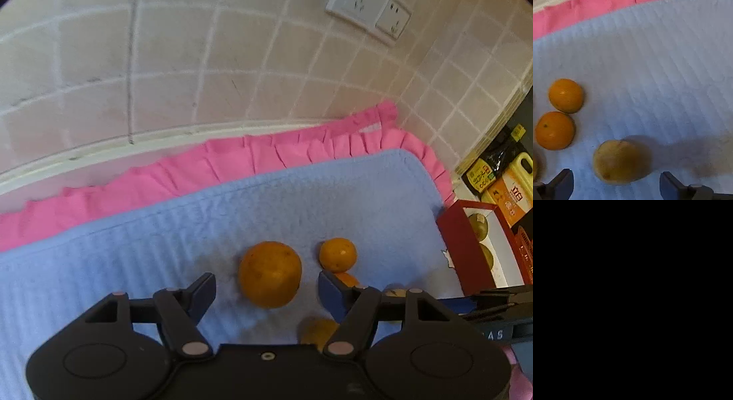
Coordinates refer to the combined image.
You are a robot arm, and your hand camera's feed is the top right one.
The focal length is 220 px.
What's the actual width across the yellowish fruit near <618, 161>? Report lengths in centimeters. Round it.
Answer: It's about 4 cm across.
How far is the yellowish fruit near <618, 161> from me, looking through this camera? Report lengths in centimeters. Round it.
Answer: 19 cm from the camera.
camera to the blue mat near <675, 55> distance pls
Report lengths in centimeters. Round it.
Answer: Estimated at 26 cm.
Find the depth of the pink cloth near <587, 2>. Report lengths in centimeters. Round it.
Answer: Approximately 32 cm.
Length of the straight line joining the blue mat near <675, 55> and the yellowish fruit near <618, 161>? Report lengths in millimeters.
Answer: About 153 mm apart.
